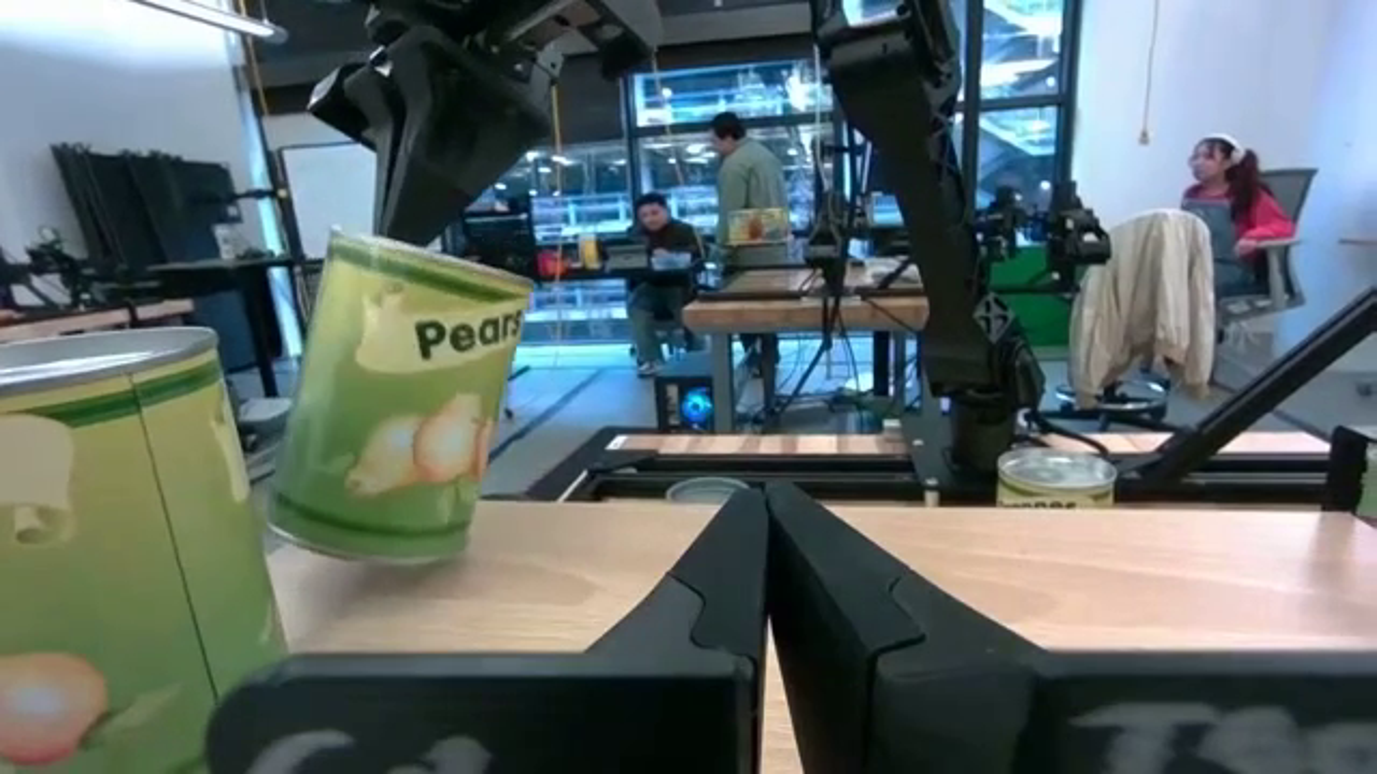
Measured from the camera, the can is 20 centimetres away.
The real-world length of the can comes to approximately 9 centimetres.
A grasp on the can requires a jaw opening of about 6 centimetres.
